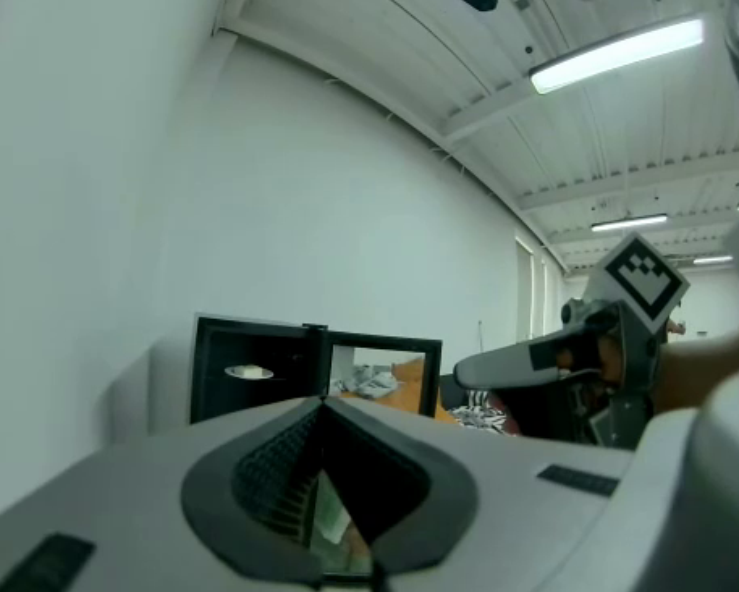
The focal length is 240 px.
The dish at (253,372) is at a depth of 68.5 cm.
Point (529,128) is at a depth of 189.0 cm.
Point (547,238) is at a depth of 391.2 cm.
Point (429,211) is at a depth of 202.3 cm.
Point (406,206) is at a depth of 184.8 cm.
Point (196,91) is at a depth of 86.5 cm.
